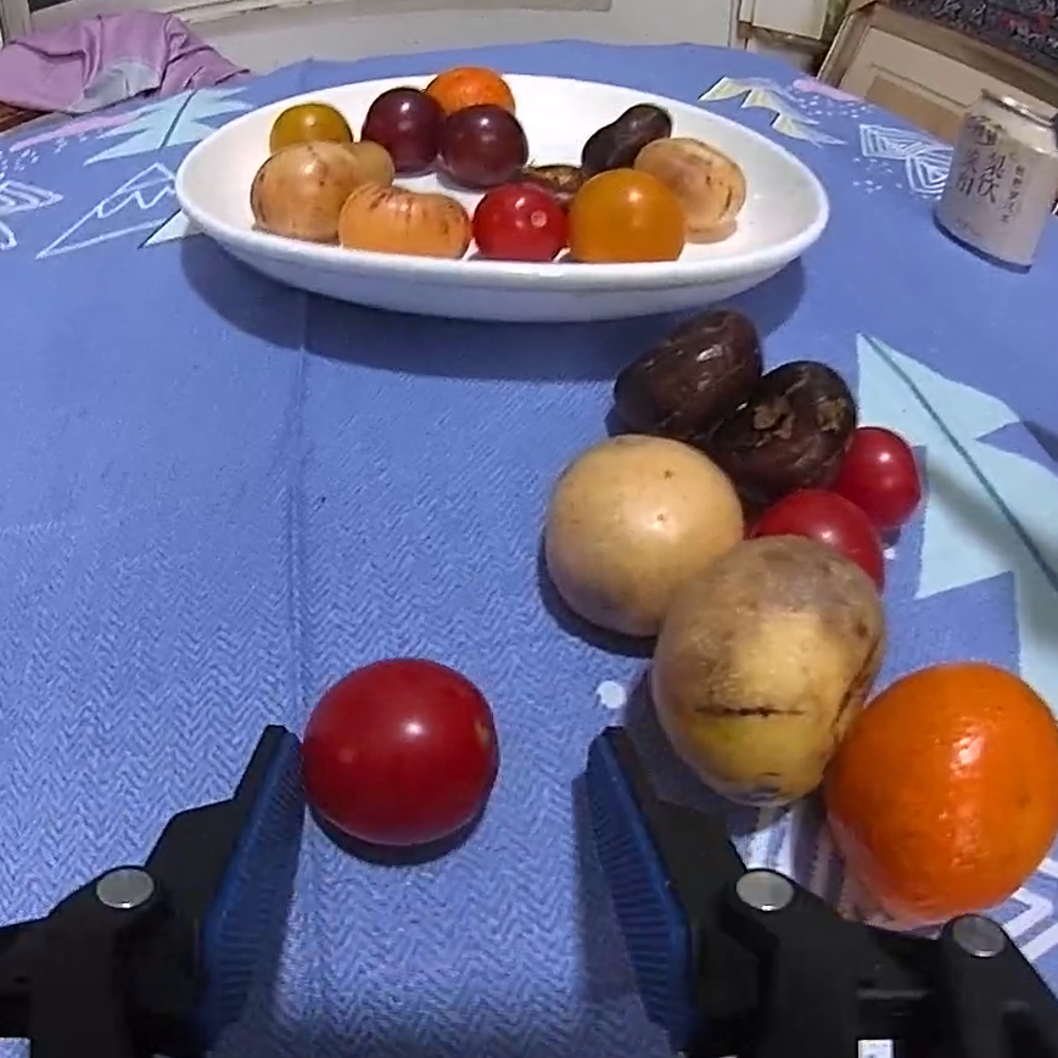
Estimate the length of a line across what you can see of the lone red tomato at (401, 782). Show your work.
Real size ≈ 3.1 cm
Endpoints: (392, 660), (407, 849)
Size in the image = √((407 − 392)² + (849 − 660)²) = 190 px
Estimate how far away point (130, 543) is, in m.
0.17
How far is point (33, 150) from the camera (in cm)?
40.0
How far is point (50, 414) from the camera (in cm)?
20.8
